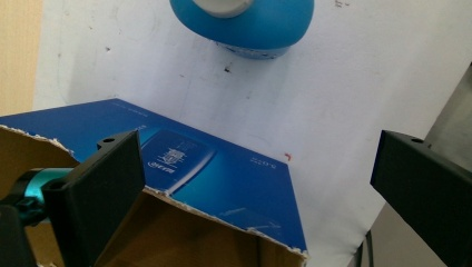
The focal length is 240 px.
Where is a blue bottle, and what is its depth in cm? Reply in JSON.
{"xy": [256, 27], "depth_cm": 12.6}
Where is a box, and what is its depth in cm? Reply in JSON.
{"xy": [215, 217], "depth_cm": 16.2}
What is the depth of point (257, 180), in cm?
23.7
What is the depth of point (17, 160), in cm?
20.7
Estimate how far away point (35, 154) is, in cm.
22.4
